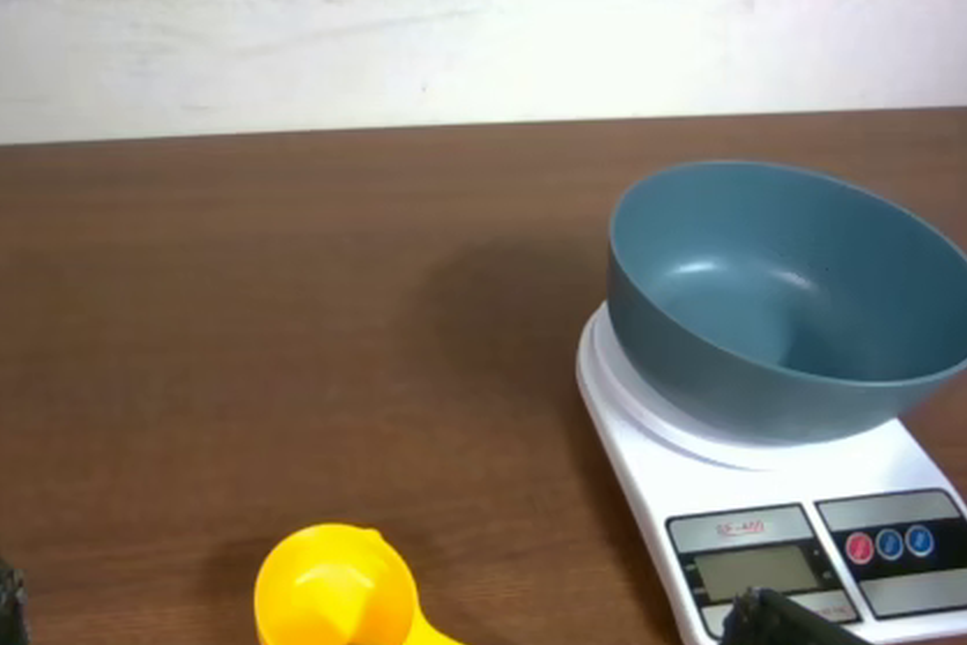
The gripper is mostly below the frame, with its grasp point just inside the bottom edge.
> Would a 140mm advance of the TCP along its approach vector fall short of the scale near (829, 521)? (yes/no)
yes
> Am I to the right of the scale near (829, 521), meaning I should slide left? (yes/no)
no
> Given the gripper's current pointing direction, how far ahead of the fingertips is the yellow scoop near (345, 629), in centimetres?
16.3cm
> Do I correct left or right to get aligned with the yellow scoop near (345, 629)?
left
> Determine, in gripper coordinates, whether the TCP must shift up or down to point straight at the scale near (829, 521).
down
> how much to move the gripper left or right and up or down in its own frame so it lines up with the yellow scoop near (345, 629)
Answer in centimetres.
1.6cm to the left / 17.0cm down
